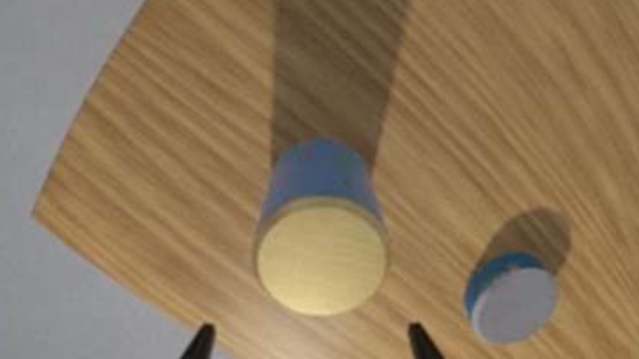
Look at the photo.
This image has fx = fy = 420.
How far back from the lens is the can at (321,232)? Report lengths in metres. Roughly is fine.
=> Seen from the camera, the can at (321,232) lies at a depth of 0.20 m.
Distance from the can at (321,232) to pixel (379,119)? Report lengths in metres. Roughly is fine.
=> Measured point to point, pixel (379,119) and the can at (321,232) are 0.12 m apart.
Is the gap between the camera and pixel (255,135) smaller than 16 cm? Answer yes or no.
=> no
